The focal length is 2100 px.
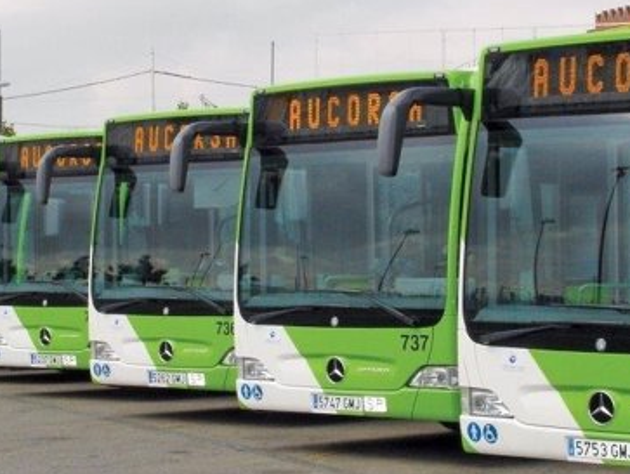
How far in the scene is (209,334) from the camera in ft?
60.2

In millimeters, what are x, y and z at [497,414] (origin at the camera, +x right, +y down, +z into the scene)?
(1063, 1033, 12267)

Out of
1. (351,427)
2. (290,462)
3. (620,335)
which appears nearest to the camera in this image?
(620,335)

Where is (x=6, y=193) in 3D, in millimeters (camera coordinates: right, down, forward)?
(-3457, -485, 23414)

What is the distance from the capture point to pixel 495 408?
12.3 m

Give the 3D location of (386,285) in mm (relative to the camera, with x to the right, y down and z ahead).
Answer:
(504, 344, 14875)

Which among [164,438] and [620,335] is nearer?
[620,335]

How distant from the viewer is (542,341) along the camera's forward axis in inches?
474

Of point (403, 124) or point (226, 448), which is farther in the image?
point (226, 448)

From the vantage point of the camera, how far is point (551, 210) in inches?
475

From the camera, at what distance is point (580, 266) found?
1186cm

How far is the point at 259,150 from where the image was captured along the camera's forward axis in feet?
51.9

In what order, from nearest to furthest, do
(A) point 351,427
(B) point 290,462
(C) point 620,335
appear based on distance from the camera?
(C) point 620,335, (B) point 290,462, (A) point 351,427

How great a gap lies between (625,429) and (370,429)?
6.49 m

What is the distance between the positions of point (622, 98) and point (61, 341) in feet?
36.9

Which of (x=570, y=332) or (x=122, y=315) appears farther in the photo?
(x=122, y=315)

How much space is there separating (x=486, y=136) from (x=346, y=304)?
2.84 meters

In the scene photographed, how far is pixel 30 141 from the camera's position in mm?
23457

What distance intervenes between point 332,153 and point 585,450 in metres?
4.27

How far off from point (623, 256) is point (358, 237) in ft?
12.2

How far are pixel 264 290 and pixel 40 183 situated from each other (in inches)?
176

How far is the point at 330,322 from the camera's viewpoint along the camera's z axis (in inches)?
595

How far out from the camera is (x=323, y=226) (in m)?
15.3
